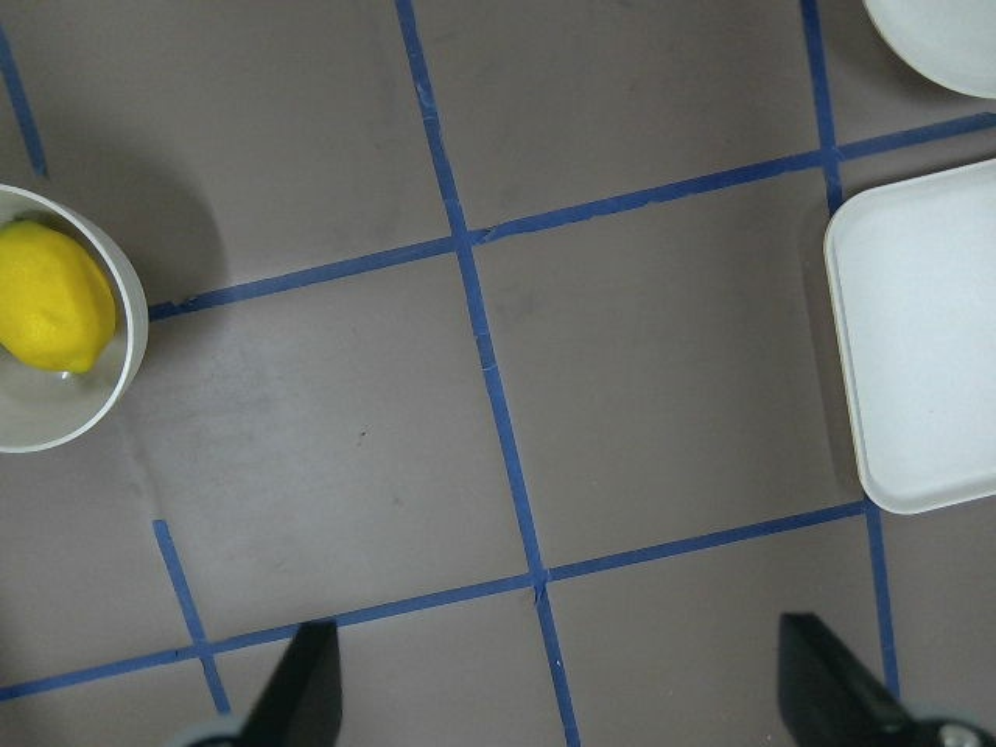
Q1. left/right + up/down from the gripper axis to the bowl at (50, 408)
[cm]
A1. left by 29.6cm; up by 0.9cm

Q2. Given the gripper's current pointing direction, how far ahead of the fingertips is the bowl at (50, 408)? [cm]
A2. about 29.3cm

